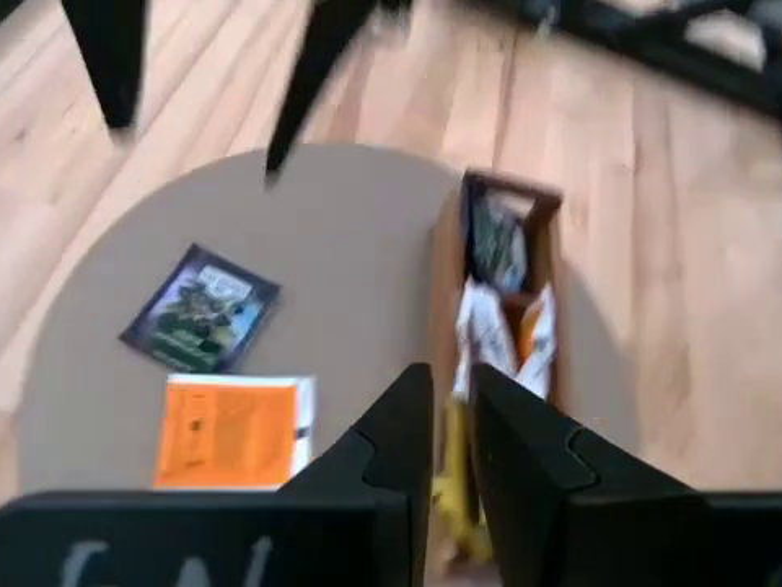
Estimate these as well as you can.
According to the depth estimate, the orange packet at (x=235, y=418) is 29.4 cm from the camera.
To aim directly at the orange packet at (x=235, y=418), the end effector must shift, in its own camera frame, down.
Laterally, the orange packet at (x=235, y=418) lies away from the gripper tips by 10.6 cm to the left.
